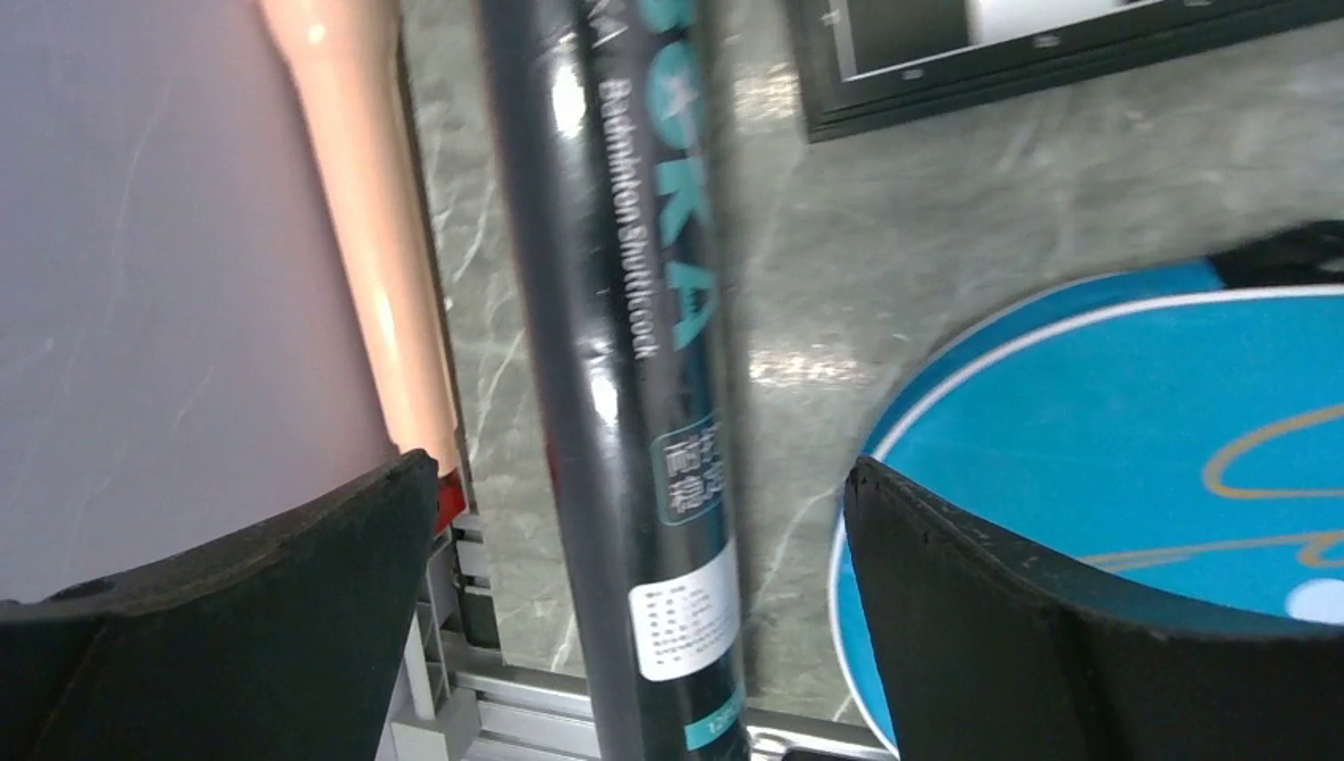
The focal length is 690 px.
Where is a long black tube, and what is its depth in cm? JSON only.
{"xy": [590, 62], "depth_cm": 18.2}
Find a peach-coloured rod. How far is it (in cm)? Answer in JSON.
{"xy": [333, 35], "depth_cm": 24.0}
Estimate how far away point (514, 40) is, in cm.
18.5
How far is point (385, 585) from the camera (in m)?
0.120
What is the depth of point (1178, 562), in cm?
22.2
